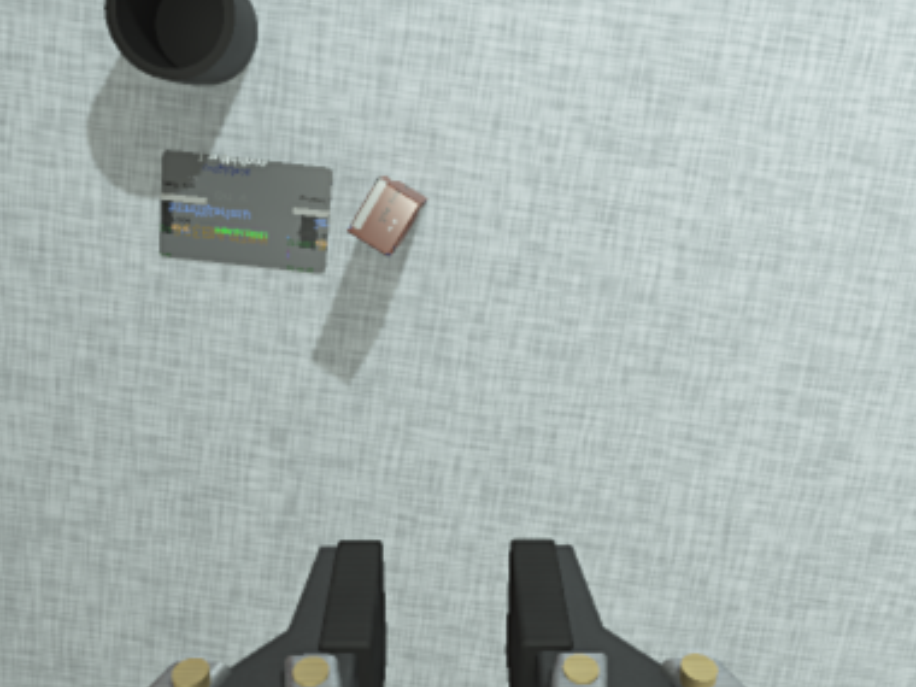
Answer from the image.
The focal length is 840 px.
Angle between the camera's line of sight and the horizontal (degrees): 78
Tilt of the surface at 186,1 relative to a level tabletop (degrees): 0
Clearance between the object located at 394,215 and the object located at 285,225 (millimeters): 17
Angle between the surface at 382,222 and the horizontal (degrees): 0
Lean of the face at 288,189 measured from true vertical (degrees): 90
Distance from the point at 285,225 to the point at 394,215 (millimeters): 82
